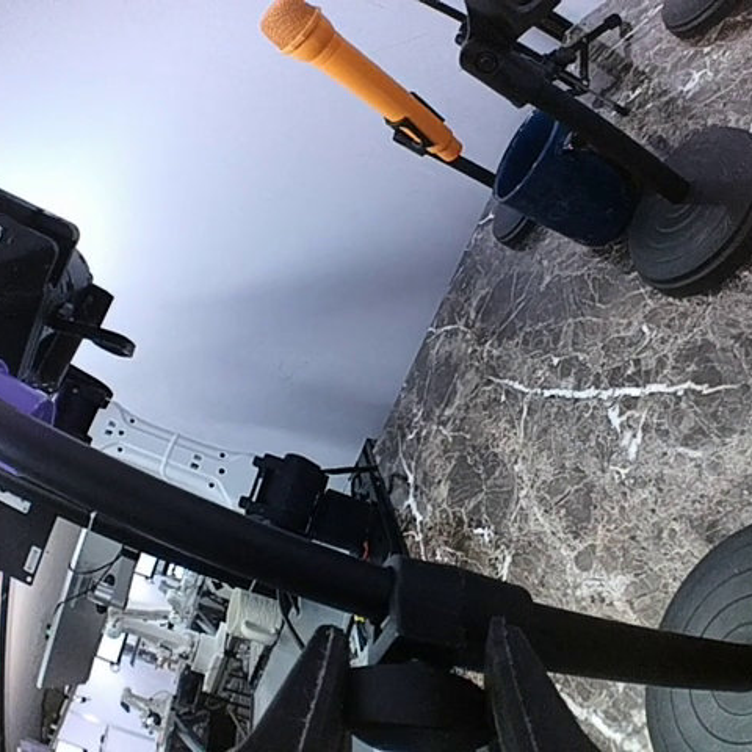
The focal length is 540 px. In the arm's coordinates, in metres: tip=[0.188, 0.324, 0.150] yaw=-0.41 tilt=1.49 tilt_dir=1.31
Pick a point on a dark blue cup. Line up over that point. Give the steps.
Dark blue cup: at (553, 180)
Going straight down, the gripper lands at: (734, 691)
Gap right in the image ~ 0.052 m (measured in the arm's xy plane; from this camera angle, the point appears left of the landing spot)
Gap up in the image ~ 0.300 m
Image right, in the arm's axes = (cos(yaw), sin(yaw)) = (cos(-0.41), sin(-0.41)) = (0.917, -0.399)
Image up, in the arm's axes = (-sin(yaw), cos(yaw)) = (0.399, 0.917)
Move = gap right * image right + gap up * image up = 0.052 * (0.917, -0.399) + 0.300 * (0.399, 0.917) = (0.167, 0.254) m
Target = tip + move = (0.188, 0.324) + (0.167, 0.254) = (0.355, 0.578) m
Length of the move = sqrt(0.167**2 + 0.254**2) = 0.304 m
Lined up already (within 0.02 m)? 0.304 >= 0.02, so no
